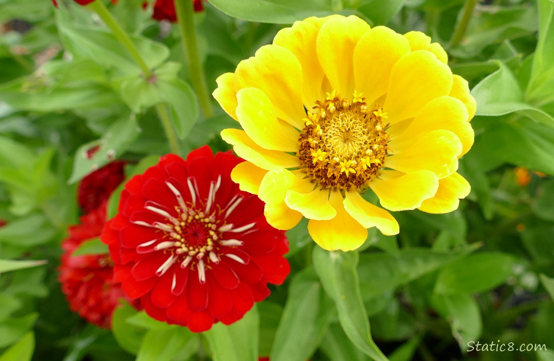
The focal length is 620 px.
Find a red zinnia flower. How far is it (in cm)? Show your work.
Position in the image: (195, 242)
Opposite edges: (135, 177), (251, 306)
Size in the image = sqrt((251 - 135)^2 + (306 - 177)^2) = 173 px
Actual size ≈ 5.3 cm
Distance = focal length * actual size / size in the image = 620 * 5.3 / 173 = 19.0 cm
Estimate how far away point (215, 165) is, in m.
0.189
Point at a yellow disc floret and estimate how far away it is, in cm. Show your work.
Position in the image: (343, 142)
Opposite edges: (330, 188), (357, 93)
Size in the image = sqrt((357 - 330)^2 + (188 - 93)^2) = 99 px
Actual size ≈ 3.1 cm
Distance = focal length * actual size / size in the image = 620 * 3.1 / 99 = 19.4 cm
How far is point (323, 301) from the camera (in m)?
0.224
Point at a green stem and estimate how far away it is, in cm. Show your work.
Position in the image: (168, 128)
Opposite edges: (158, 103), (179, 155)
Size in the image = sqrt((179 - 158)^2 + (155 - 103)^2) = 56 px
Actual size ≈ 2.1 cm
Distance = focal length * actual size / size in the image = 620 * 2.1 / 56 = 23.2 cm
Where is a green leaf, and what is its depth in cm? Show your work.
Position in the image: (400, 268)
Opposite edges: (360, 278), (474, 248)
Size in the image = sqrt((474 - 360)^2 + (278 - 248)^2) = 118 px
Actual size ≈ 4.4 cm
Distance = focal length * actual size / size in the image = 620 * 4.4 / 118 = 23.1 cm
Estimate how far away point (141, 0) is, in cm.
28.1
